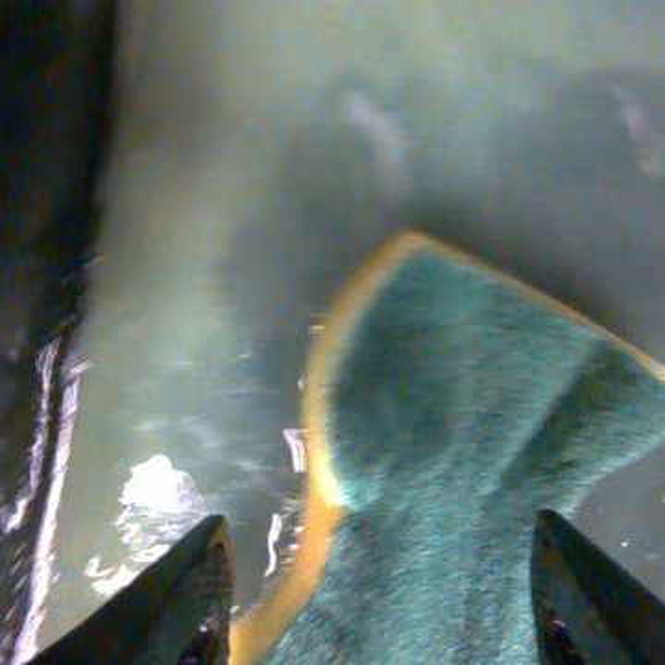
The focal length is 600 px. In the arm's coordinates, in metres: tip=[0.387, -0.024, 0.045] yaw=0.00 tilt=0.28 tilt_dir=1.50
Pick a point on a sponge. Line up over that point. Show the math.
Sponge: at (477, 444)
Where the gripper would land: (378, 443)
Gap right in the picture ≈ 0.023 m
Gap up in the picture ≈ -0.001 m
Picture right, in the arm's axes = (cos(yaw), sin(yaw)) = (cos(0.00), sin(0.00)) = (1.000, 0.000)
Picture up, in the arm's axes = (-sin(yaw), cos(yaw)) = (0.000, 1.000)
Move = gap right × picture right + gap up × picture up = 0.023 × (1.000, 0.000) + (-0.001) × (0.000, 1.000) = (0.023, -0.001) m
New position = tip + move = (0.387, -0.024) + (0.023, -0.001) = (0.410, -0.025) m
Length of the move = √(0.023² + (-0.001)²) = 0.023 m
Lined up to begin with (within 0.02 m)? 0.023 ≥ 0.02, so no
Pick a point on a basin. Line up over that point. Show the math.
Basin: at (532, 150)
Where the gripper would land: (378, 443)
Gap right in the picture ≈ 0.035 m
Gap up in the picture ≈ 0.067 m
Picture right, in the arm's axes = (cos(yaw), sin(yaw)) = (cos(0.00), sin(0.00)) = (1.000, 0.000)
Picture up, in the arm's axes = (-sin(yaw), cos(yaw)) = (0.000, 1.000)
Move = gap right × picture right + gap up × picture up = 0.035 × (1.000, 0.000) + 0.067 × (0.000, 1.000) = (0.035, 0.067) m
New position = tip + move = (0.387, -0.024) + (0.035, 0.067) = (0.422, 0.043) m
Length of the move = √(0.035² + 0.067²) = 0.076 m
Lined up to begin with (within 0.02 m)? 0.076 ≥ 0.02, so no
